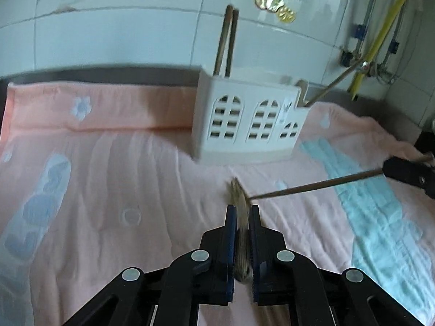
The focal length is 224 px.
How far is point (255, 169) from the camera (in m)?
0.373
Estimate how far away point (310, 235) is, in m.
0.278
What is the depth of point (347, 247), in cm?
27.2
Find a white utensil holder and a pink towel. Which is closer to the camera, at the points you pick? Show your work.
White utensil holder: at (249, 122), depth ≈ 33.6 cm
Pink towel: at (114, 182), depth ≈ 26.9 cm
Comparison: 26.9 < 33.6
Closer: pink towel
